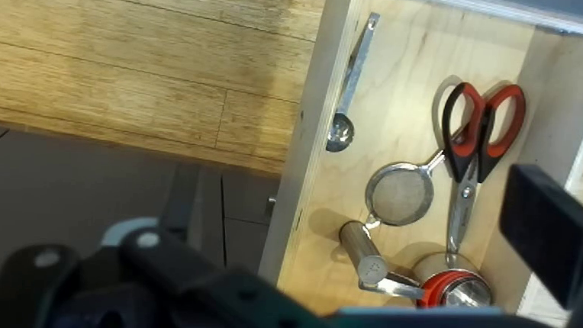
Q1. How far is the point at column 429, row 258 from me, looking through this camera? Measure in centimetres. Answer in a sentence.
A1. The range from the camera to the point at column 429, row 258 is 66.6 cm.

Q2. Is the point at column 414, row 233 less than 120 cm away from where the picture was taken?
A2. Yes

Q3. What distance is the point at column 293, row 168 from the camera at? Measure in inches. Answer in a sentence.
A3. The point at column 293, row 168 lies at roughly 23.3 in from the camera.

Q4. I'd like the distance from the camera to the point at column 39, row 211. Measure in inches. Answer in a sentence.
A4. Relative to the camera, the point at column 39, row 211 sits at a depth of 30.7 in.

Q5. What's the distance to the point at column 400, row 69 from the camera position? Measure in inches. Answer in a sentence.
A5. The estimated depth of the point at column 400, row 69 from the camera is 23.5 in.

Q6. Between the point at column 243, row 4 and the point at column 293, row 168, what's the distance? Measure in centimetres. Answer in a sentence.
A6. The actual distance between the point at column 243, row 4 and the point at column 293, row 168 is close to 66.2 cm.

